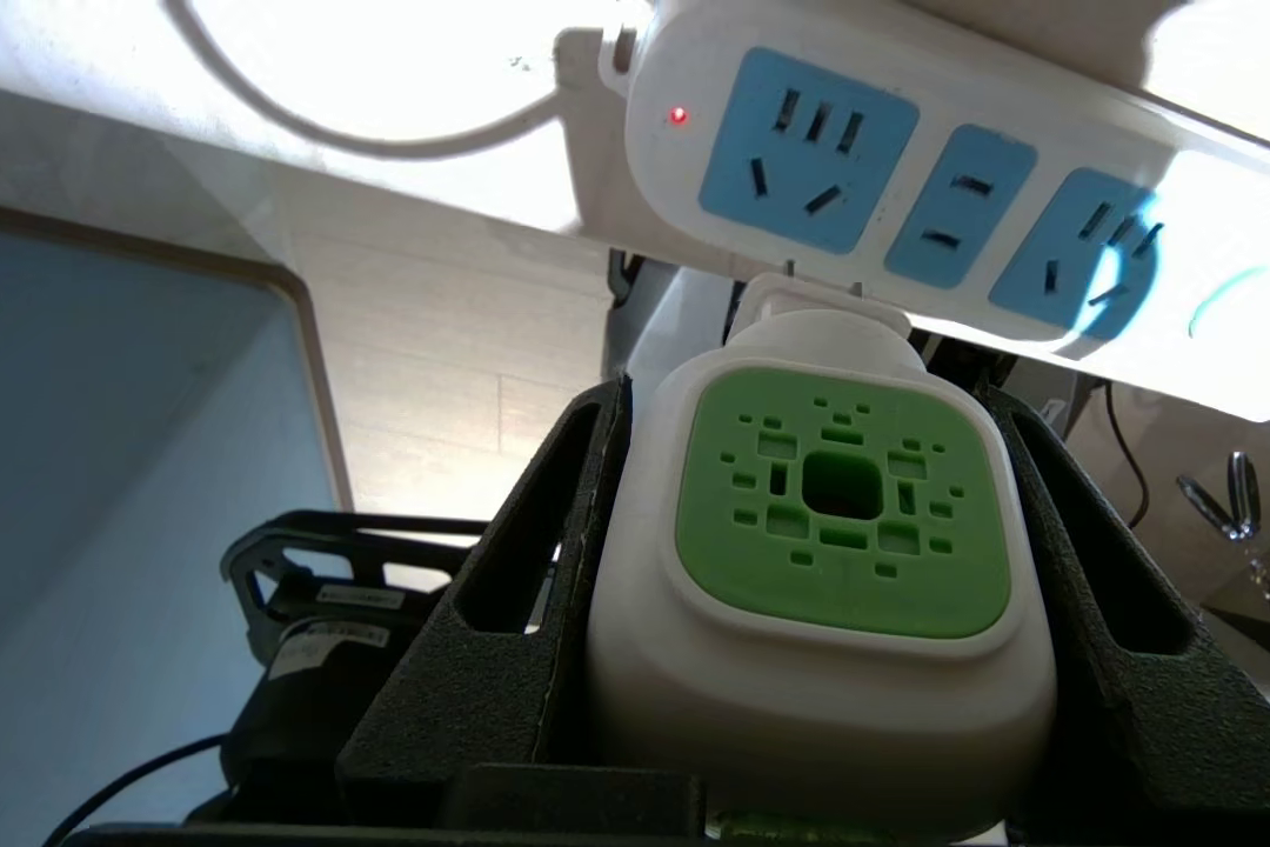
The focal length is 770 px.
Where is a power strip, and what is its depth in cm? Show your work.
Position in the image: (1087, 233)
Edges: (967, 339), (1068, 72)
Size in pixels = √((1068 - 967)² + (339 - 72)²) = 285 px
Actual size ≈ 5.6 cm
Distance = focal length × actual size / size in pixels = 770 × 5.6 / 285 = 15.1 cm
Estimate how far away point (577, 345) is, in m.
1.284
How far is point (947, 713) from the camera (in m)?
0.071
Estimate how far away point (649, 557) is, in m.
0.076
